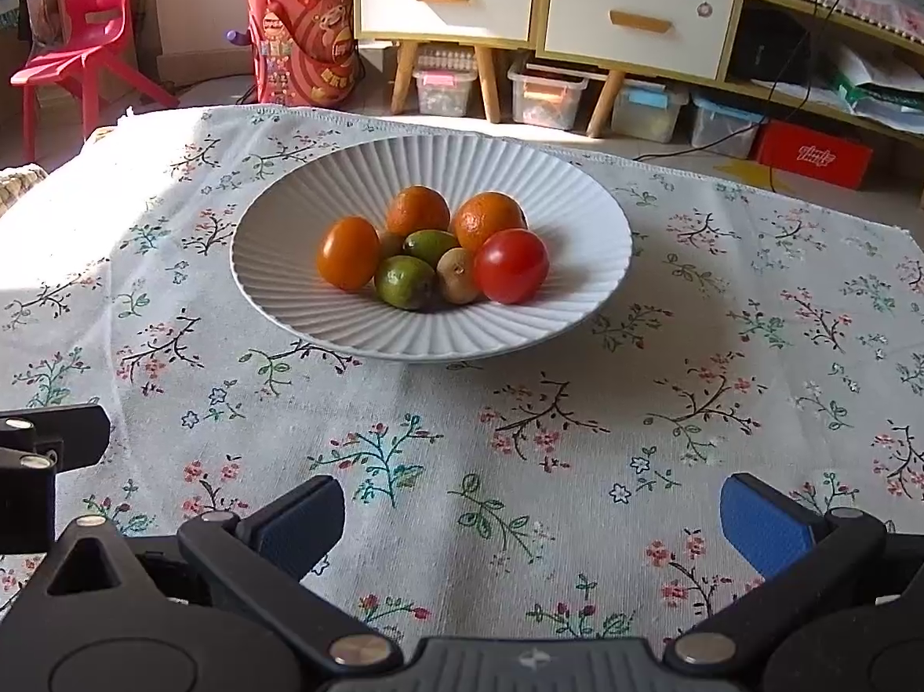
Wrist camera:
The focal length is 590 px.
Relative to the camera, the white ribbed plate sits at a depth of 12.6 inches.
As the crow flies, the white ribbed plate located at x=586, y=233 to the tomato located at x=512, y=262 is 2.6 inches.
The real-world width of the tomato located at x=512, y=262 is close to 1.4 inches.
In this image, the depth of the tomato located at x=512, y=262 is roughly 10.7 inches.
